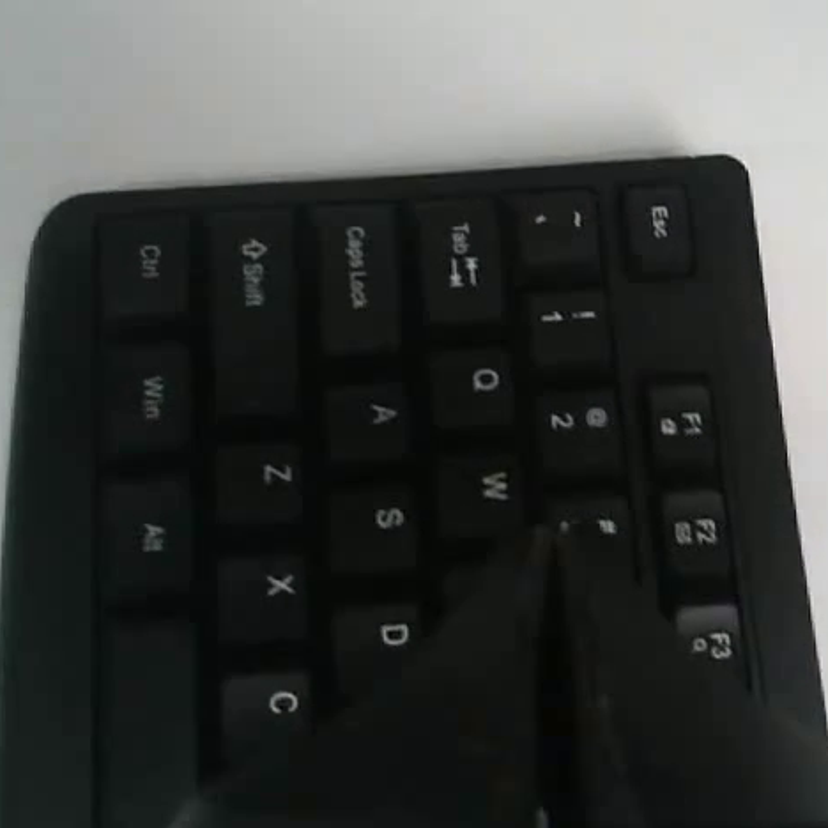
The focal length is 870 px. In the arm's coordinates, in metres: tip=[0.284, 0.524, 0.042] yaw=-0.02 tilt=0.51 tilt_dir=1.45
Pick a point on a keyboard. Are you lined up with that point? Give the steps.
Keyboard: pixel (381, 418)
Spot straight below the gripper: (529, 599)
Offset right in the image ≈ -0.028 m
Offset up in the image ≈ 0.033 m
Image right, in the arm's axes = (cos(yaw), sin(yaw)) = (cos(-0.02), sin(-0.02)) = (1.000, -0.020)
Image up, in the arm's axes = (-sin(yaw), cos(yaw)) = (0.020, 1.000)
Move = offset right × image right + offset up × image up = -0.028 × (1.000, -0.020) + 0.033 × (0.020, 1.000) = (-0.027, 0.034) m
Goal = tip + move = (0.284, 0.524) + (-0.027, 0.034) = (0.257, 0.558) m
Length of the move = √((-0.027)² + 0.034²) = 0.043 m
Lined up (within 0.02 m)? 0.043 ≥ 0.02, so no
